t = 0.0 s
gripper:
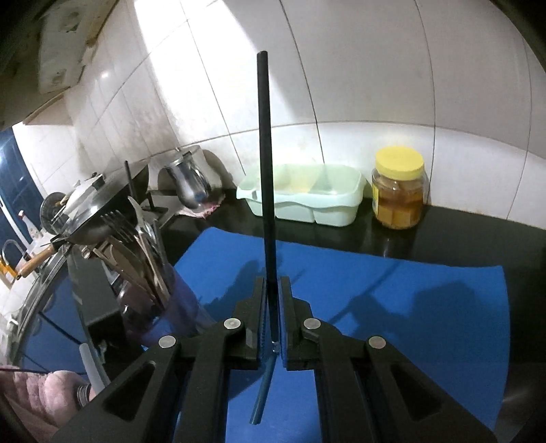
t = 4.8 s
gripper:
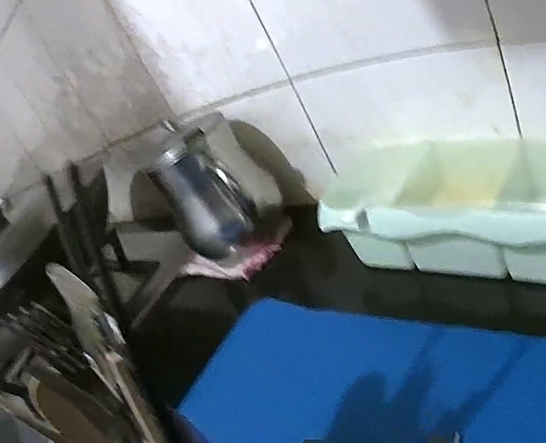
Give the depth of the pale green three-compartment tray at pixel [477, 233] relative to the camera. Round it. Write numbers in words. Twenty-nine centimetres
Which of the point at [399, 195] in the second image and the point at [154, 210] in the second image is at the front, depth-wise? The point at [399, 195] in the second image
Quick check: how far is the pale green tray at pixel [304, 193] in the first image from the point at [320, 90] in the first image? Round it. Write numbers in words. Seventeen centimetres
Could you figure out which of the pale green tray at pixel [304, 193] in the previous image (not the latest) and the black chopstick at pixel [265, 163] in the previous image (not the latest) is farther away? The pale green tray
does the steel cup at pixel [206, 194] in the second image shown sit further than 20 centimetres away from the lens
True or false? True
